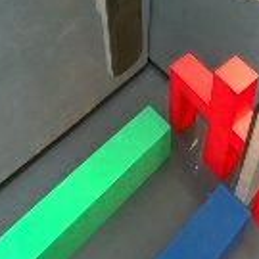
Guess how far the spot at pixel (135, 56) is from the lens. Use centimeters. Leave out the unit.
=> 18.7
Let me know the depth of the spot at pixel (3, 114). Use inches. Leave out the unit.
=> 13.9
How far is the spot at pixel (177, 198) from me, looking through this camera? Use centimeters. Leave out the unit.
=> 32.7
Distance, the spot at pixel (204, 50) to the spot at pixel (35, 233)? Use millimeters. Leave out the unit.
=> 263
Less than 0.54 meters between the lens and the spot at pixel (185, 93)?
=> Yep.
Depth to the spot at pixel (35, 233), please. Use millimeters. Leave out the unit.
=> 279
